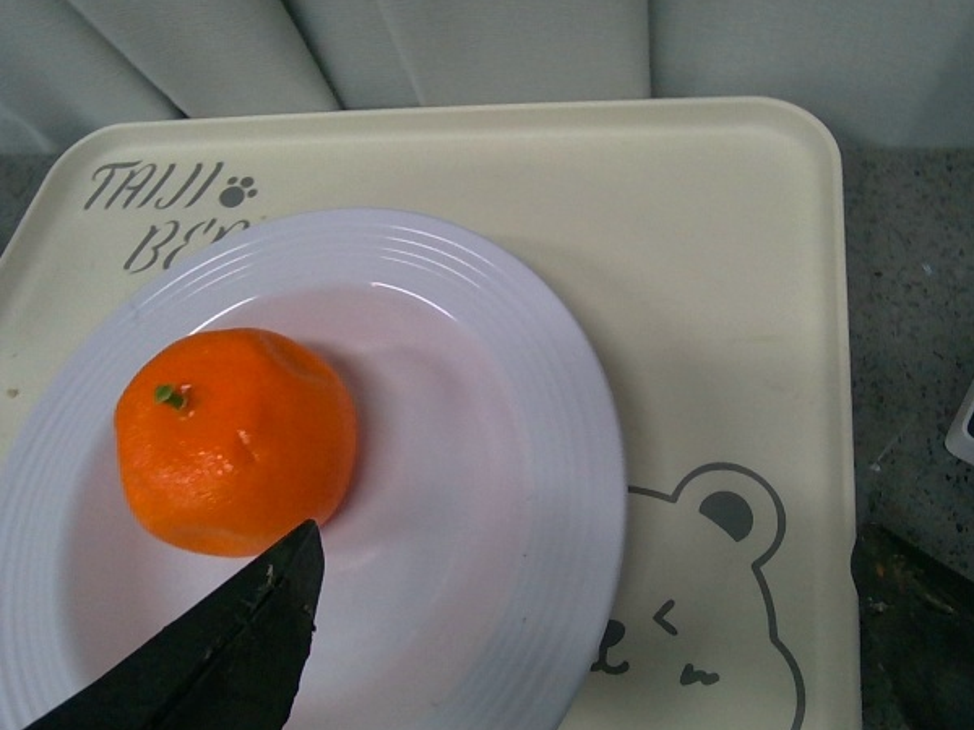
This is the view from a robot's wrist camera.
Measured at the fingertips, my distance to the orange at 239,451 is 12 cm.
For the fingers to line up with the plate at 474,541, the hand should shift 2 cm left.
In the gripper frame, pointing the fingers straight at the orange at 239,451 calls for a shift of 9 cm left and 4 cm down.
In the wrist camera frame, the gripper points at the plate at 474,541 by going down.
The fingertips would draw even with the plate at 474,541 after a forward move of 9 cm.
